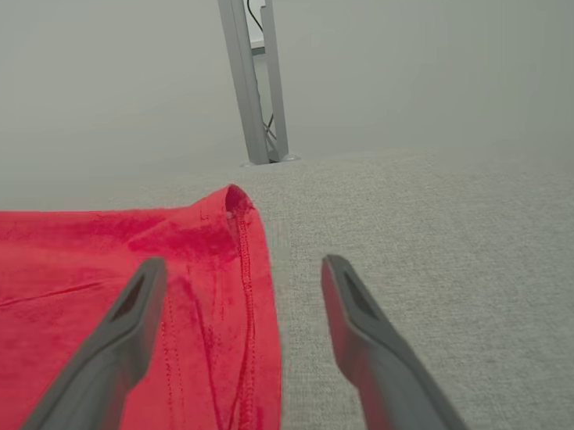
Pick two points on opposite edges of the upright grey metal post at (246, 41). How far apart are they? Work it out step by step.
Physical size ≈ 7.4 cm
Opposite edges: (226, 44), (276, 37)
Apparent size = √((276 - 226)² + (44 - 37)²) = 50 px
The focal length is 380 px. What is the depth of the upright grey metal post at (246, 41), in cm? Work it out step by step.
Distance = focal length × physical size / apparent size = 380 × 7.4 / 50 = 56.2 cm
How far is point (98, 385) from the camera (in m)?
0.07
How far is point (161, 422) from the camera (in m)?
0.15
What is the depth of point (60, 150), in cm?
67.2
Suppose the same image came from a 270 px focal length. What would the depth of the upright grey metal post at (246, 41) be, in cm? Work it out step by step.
Distance = focal length × physical size / apparent size = 270 × 7.4 / 50 = 40.0 cm
